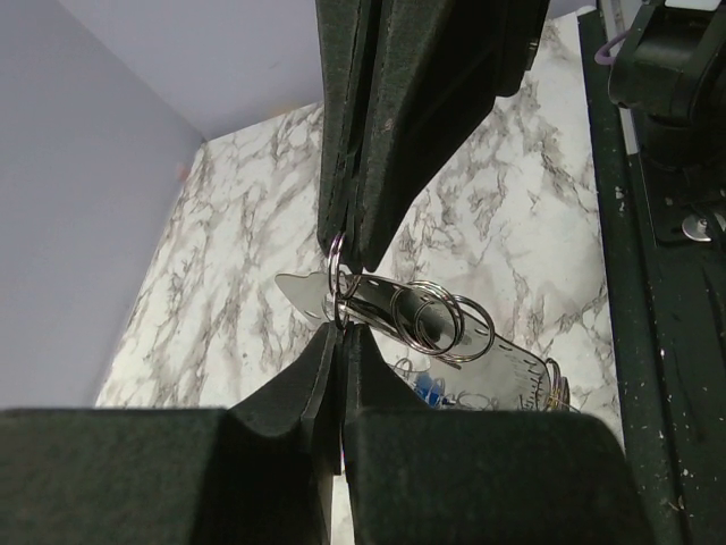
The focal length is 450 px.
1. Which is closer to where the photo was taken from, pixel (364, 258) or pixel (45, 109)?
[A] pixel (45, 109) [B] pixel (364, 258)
[B]
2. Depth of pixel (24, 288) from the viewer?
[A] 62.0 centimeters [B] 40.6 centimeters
[A]
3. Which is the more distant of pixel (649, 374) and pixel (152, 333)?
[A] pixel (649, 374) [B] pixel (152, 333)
[B]
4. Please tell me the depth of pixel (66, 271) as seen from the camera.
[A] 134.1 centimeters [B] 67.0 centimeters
[B]
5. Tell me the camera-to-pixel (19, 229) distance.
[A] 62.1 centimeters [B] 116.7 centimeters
[A]
